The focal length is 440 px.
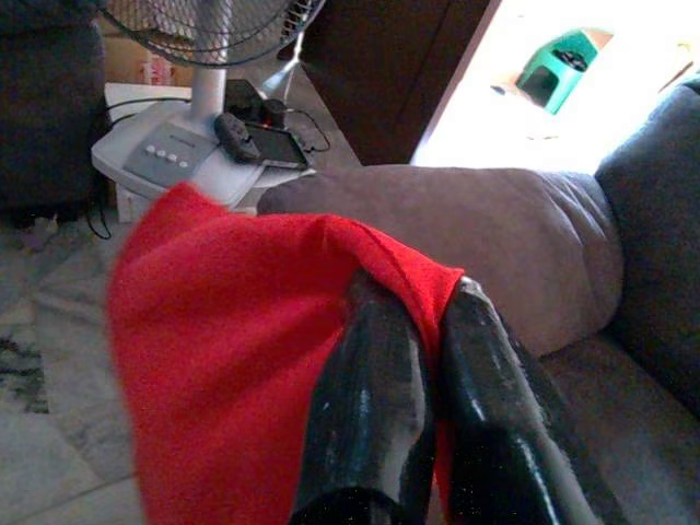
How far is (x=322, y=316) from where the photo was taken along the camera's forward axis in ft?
0.334

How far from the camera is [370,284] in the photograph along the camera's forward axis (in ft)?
0.245

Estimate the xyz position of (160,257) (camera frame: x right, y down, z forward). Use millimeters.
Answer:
(-56, 0, 130)

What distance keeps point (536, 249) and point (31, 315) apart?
907mm

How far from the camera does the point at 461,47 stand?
1.076 meters

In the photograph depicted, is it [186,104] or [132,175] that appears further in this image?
[186,104]

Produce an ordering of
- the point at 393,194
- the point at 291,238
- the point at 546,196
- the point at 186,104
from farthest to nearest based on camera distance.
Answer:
the point at 186,104 > the point at 546,196 > the point at 393,194 > the point at 291,238

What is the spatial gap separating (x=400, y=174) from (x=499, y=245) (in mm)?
143

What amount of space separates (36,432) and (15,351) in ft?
0.537

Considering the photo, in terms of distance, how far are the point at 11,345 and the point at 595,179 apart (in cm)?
106.6

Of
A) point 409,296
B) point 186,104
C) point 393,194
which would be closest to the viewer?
point 409,296

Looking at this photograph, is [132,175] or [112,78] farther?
[112,78]

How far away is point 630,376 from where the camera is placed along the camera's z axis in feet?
2.030

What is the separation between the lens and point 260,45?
52.8 cm

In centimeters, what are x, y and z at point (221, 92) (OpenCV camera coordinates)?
(-21.2, -26.9, 72.3)

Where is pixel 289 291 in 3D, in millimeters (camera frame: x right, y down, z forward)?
(-15, 8, 109)

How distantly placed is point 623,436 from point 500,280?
247 mm

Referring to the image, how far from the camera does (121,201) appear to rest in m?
1.011

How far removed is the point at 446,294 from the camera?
7.3 cm

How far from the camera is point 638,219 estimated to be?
26.12 inches

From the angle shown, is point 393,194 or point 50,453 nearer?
point 393,194

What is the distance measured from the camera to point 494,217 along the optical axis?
539 millimetres

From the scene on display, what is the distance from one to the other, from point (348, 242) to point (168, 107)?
799 millimetres
